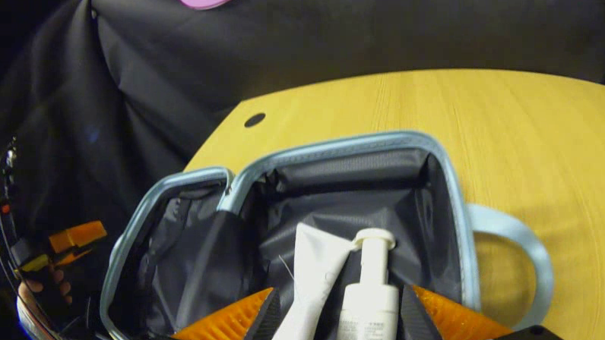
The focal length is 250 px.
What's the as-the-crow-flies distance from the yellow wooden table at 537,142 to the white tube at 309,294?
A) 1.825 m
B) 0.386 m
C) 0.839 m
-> B) 0.386 m
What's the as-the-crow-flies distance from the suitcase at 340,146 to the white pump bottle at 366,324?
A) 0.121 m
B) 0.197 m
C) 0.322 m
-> B) 0.197 m
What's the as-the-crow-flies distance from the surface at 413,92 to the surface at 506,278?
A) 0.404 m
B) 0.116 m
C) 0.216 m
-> A) 0.404 m
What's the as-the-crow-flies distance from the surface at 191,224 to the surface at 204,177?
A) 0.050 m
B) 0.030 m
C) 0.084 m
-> C) 0.084 m
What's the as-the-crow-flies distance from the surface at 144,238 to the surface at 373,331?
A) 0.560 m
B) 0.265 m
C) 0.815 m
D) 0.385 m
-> D) 0.385 m
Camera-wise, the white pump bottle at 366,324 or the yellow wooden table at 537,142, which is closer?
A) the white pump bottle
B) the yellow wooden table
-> A) the white pump bottle
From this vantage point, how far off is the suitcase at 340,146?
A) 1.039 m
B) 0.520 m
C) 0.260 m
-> C) 0.260 m
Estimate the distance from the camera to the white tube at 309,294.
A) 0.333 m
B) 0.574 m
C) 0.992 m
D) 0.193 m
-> D) 0.193 m
